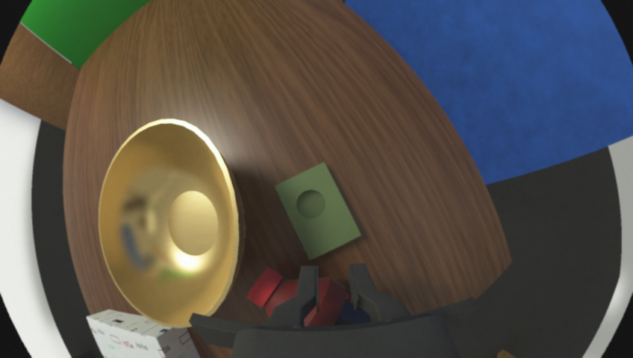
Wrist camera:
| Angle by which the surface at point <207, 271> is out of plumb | 50 degrees |
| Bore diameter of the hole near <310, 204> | 2.4 cm |
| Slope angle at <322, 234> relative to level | 0 degrees |
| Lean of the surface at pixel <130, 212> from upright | 29 degrees |
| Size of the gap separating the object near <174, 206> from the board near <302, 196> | 3.4 cm |
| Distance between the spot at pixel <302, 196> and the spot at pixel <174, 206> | 13.8 cm |
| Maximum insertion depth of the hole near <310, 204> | 0.6 cm |
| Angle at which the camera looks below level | 79 degrees |
